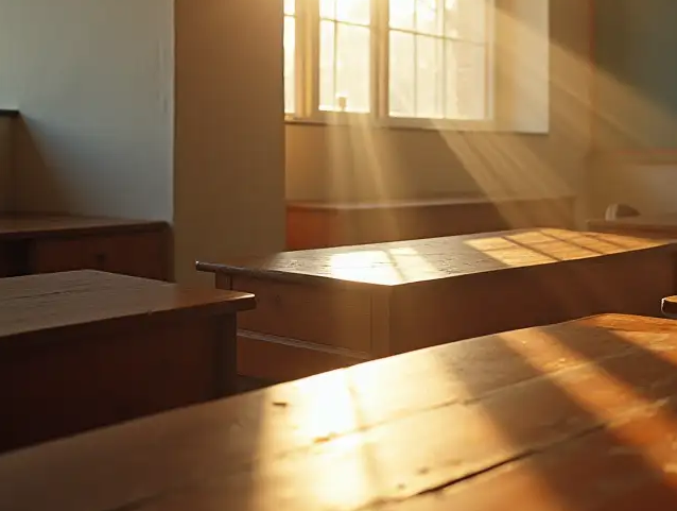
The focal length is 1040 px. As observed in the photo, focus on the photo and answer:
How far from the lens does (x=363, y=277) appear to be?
93.4 inches

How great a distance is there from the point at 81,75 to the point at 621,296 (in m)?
2.38

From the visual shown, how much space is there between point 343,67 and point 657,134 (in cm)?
235

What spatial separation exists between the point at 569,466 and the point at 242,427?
1.16 feet

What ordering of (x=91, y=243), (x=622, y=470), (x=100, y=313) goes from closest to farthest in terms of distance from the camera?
(x=622, y=470)
(x=100, y=313)
(x=91, y=243)

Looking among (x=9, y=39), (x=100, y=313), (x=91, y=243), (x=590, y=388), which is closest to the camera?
(x=590, y=388)

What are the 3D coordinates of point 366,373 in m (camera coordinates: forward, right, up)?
(1.40, 0.04, -0.15)

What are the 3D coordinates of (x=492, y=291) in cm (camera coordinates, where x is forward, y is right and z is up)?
(266, 39, -9)

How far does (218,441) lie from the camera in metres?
1.09

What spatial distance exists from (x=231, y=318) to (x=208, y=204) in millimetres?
2150

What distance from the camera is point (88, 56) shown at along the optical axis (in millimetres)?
4261

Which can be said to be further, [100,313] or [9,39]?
[9,39]

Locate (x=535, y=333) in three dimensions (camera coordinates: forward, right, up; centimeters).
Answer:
(168, 32, -13)

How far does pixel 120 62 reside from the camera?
13.7ft

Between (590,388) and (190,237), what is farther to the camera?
(190,237)

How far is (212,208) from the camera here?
420 centimetres

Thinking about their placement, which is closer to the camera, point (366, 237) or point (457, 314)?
point (457, 314)

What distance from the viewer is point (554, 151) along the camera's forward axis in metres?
6.72

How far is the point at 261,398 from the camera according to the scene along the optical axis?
1.26 meters

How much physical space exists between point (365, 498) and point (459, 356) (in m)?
0.59

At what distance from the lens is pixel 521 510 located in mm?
879

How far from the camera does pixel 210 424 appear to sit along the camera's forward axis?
115cm

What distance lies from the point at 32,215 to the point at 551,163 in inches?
140
